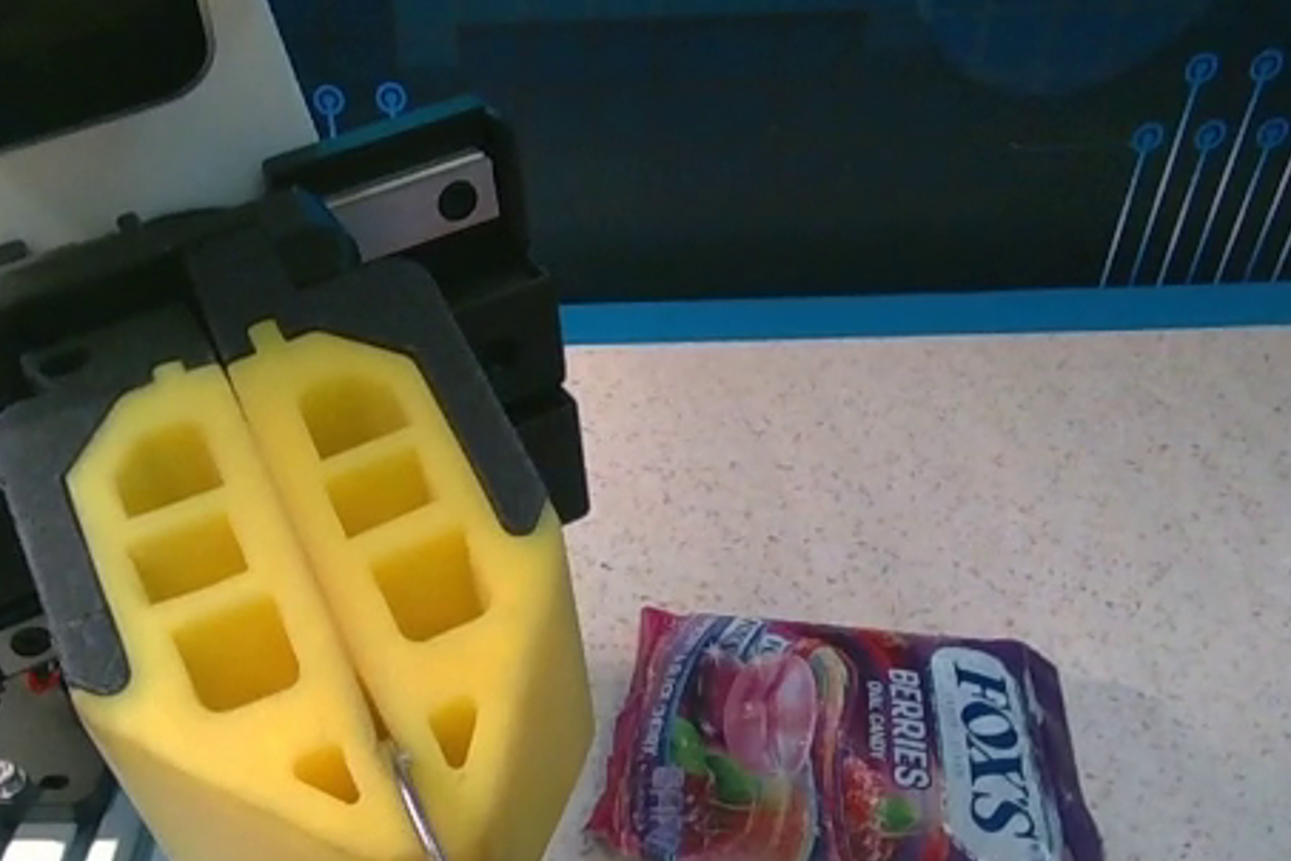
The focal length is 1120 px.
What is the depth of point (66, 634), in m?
0.106
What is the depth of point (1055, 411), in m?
0.587
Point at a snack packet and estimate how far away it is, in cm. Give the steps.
Position in the image: (799, 762)
Endpoints: (620, 714), (1086, 814)
Apparent size = √((1086 − 620)² + (814 − 714)²) = 477 px
Physical size ≈ 16.0 cm
Distance = focal length × physical size / apparent size = 1120 × 16.0 / 477 = 37.6 cm
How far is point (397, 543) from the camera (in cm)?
11.2
